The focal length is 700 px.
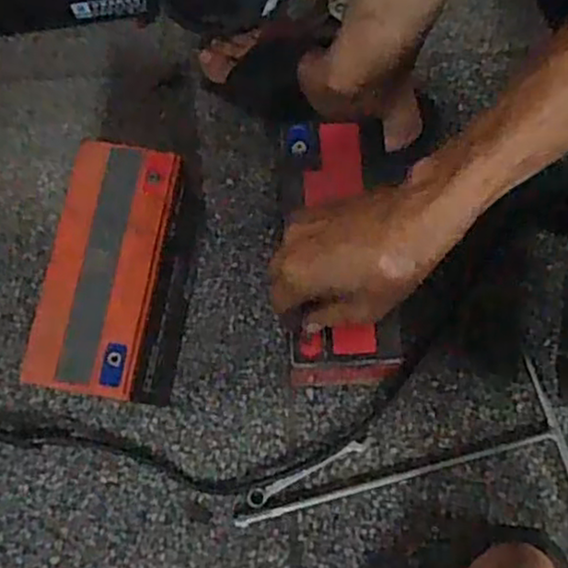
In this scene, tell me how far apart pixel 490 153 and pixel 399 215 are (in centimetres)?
5.8

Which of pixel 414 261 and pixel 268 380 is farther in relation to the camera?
pixel 268 380

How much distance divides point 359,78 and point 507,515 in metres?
0.40

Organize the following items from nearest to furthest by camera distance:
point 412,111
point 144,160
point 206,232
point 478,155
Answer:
1. point 478,155
2. point 144,160
3. point 412,111
4. point 206,232

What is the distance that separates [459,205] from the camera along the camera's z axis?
37.3cm

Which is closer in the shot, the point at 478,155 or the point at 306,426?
the point at 478,155

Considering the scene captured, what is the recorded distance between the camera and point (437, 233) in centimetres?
38.2

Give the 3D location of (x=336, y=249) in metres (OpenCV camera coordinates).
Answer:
(0.030, -0.020, 0.398)

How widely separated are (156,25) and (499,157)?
1.608 ft

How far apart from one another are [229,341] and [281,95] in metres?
0.25

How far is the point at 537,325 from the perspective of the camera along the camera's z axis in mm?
666

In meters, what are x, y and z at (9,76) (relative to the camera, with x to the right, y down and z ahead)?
(-0.285, -0.216, 0.715)

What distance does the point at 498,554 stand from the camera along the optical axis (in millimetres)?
550

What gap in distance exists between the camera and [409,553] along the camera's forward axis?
2.023 feet

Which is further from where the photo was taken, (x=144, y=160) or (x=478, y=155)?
(x=144, y=160)

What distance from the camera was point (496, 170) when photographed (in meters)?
0.36

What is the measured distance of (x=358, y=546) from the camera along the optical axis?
2.029 feet

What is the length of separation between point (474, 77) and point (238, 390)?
1.310ft

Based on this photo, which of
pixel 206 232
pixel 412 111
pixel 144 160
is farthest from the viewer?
pixel 206 232

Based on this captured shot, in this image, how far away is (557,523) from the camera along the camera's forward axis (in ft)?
2.04

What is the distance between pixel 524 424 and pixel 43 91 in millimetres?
571

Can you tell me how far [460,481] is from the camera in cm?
63.0

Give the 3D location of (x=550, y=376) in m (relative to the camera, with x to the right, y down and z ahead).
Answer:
(0.244, 0.084, 0.653)
